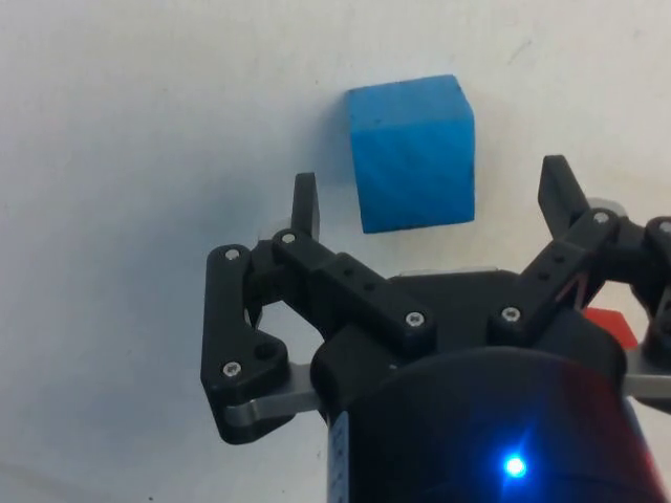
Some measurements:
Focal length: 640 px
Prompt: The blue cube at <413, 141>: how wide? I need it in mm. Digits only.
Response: 49

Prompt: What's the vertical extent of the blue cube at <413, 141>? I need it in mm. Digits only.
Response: 53

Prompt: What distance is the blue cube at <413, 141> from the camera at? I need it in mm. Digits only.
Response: 258

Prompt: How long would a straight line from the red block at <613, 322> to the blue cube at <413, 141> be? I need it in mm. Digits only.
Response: 184

